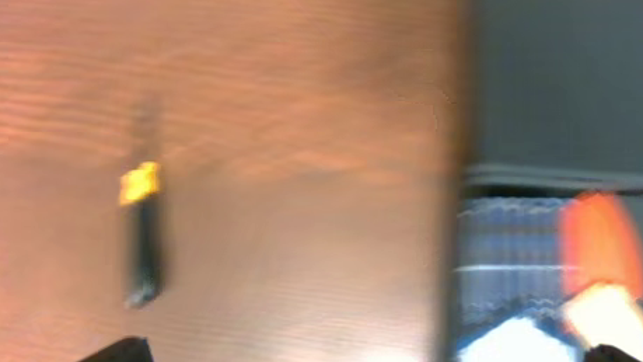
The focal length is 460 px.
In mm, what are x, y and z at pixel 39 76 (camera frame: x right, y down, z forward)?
(-214, -79, 376)

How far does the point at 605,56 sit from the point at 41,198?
0.418 metres

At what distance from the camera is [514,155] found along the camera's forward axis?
0.248 m

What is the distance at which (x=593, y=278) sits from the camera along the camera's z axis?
0.280 meters

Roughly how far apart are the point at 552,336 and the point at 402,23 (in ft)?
0.803

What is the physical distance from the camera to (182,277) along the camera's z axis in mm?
352

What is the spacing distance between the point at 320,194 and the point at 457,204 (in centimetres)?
10.2

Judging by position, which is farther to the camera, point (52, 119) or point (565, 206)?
point (52, 119)

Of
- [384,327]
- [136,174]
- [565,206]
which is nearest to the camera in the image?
[565,206]

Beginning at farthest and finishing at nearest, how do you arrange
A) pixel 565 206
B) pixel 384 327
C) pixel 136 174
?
1. pixel 136 174
2. pixel 384 327
3. pixel 565 206

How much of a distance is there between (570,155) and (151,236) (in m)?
0.294

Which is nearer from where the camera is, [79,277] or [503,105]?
[503,105]

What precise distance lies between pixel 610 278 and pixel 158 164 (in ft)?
1.089

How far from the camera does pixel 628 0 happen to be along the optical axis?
0.994ft

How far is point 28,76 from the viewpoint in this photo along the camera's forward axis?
14.85 inches

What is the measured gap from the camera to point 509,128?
0.257 m

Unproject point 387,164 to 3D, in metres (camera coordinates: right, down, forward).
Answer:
(0.049, -0.012, 0.336)

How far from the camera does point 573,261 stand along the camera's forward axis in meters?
0.284

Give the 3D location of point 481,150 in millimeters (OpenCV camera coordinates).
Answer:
(91, -17, 252)

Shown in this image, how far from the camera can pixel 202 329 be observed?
1.141 ft

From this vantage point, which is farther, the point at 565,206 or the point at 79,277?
the point at 79,277

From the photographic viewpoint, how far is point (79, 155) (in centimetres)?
36.8

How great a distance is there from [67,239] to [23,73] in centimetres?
13.2
